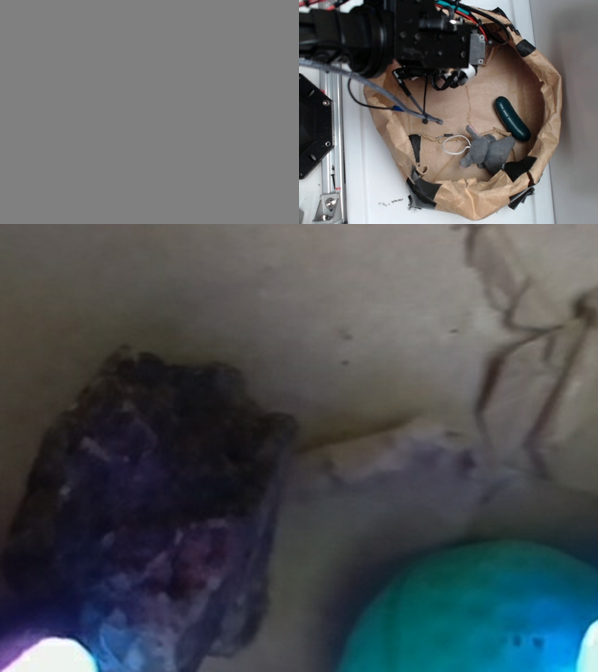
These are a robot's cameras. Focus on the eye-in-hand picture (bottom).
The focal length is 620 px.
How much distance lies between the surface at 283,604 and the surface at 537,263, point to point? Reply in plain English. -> That's roughly 61 mm.
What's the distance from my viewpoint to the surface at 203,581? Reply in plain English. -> 68 mm or so.
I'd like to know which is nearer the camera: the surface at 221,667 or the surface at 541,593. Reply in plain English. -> The surface at 541,593.
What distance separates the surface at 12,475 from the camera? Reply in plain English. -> Roughly 87 mm.
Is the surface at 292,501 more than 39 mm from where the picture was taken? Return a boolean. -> true
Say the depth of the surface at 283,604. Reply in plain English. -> That's 95 mm.
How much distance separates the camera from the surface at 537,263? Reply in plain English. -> Roughly 78 mm.
